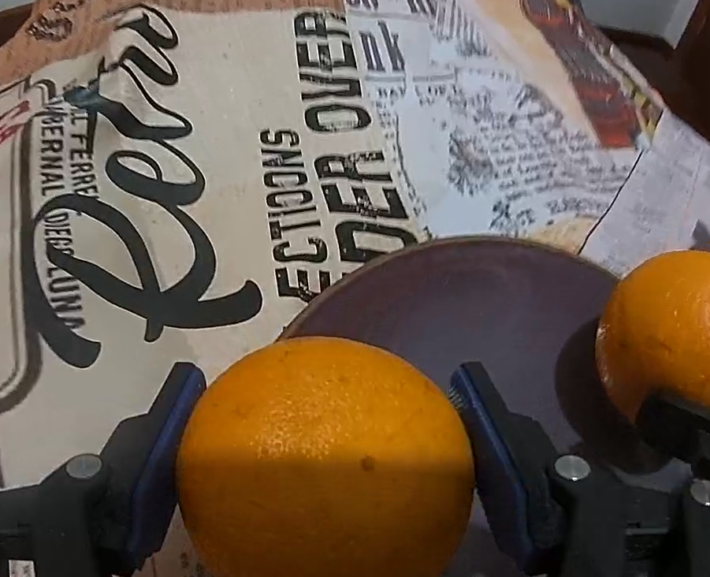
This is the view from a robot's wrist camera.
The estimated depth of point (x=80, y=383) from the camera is 0.15 m.
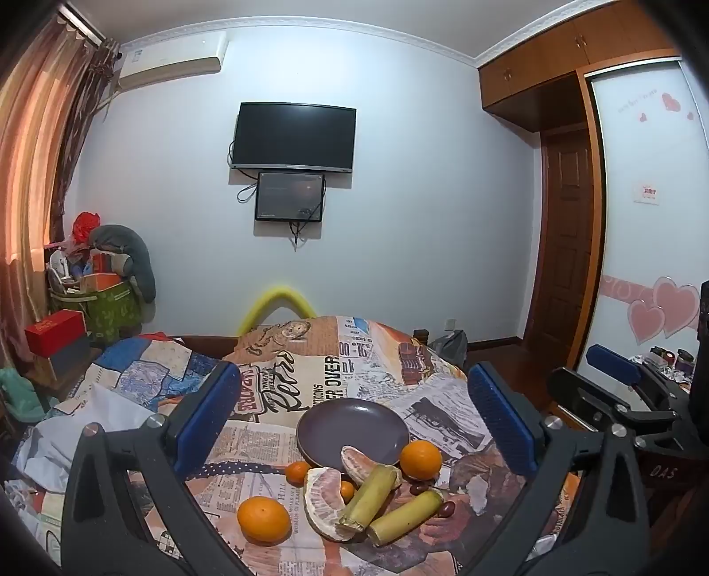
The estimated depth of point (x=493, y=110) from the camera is 1.66 m.
